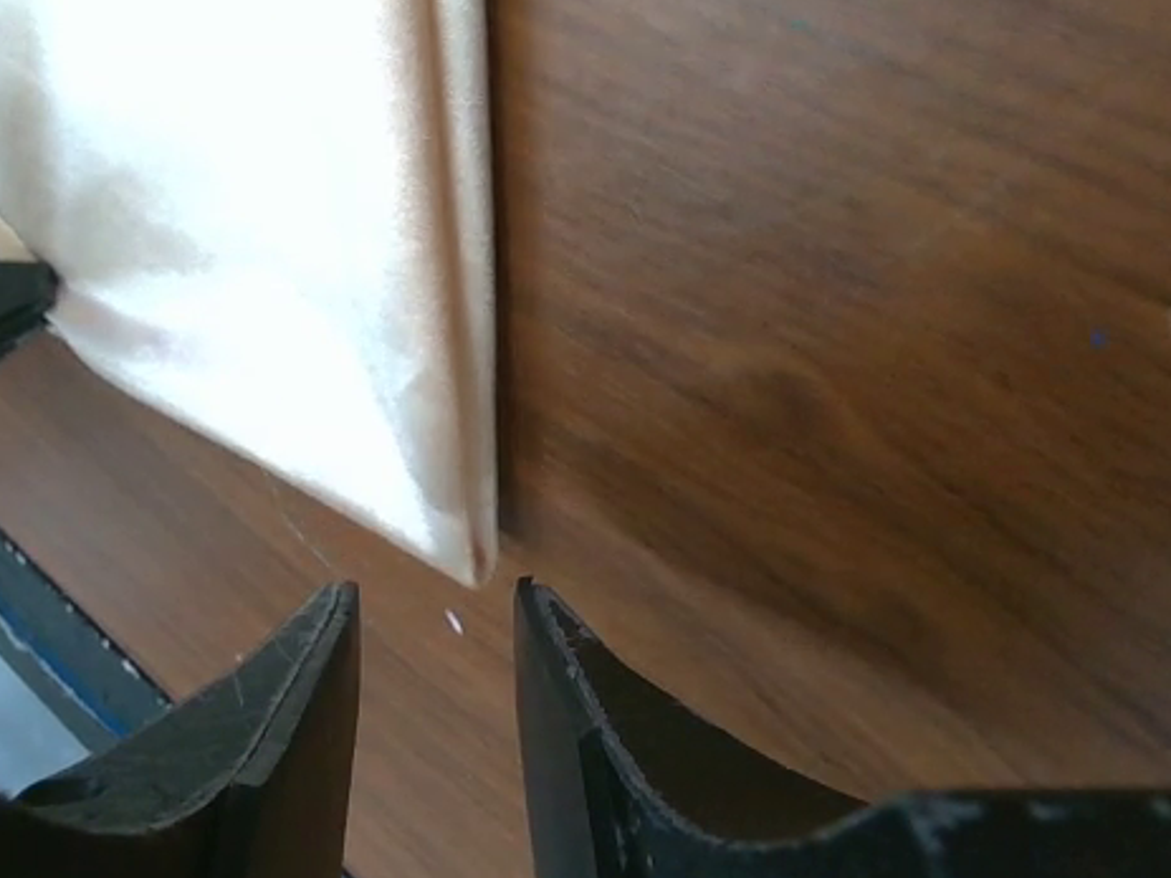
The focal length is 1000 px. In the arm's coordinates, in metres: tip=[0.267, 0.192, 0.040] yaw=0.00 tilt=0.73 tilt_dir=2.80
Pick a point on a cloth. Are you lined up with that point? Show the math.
Cloth: at (183, 79)
Going straight down, the gripper lands at: (553, 503)
Error right in the picture ≈ -0.079 m
Error up in the picture ≈ 0.056 m
Picture right, in the arm's axes = (cos(yaw), sin(yaw)) = (cos(0.00), sin(0.00)) = (1.000, 0.000)
Picture up, in the arm's axes = (-sin(yaw), cos(yaw)) = (0.000, 1.000)
Move = error right × picture right + error up × picture up = -0.079 × (1.000, 0.000) + 0.056 × (0.000, 1.000) = (-0.079, 0.056) m
Target = tip + move = (0.267, 0.192) + (-0.079, 0.056) = (0.188, 0.248) m
Length of the move = √((-0.079)² + 0.056²) = 0.097 m
Lined up (within 0.02 m)? 0.097 ≥ 0.02, so no
